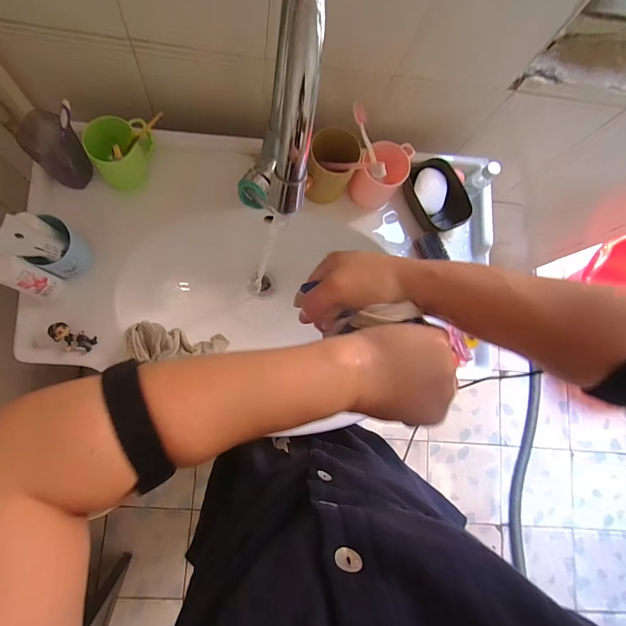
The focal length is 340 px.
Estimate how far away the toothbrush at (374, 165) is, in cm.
53.5
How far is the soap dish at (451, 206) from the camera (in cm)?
60.5
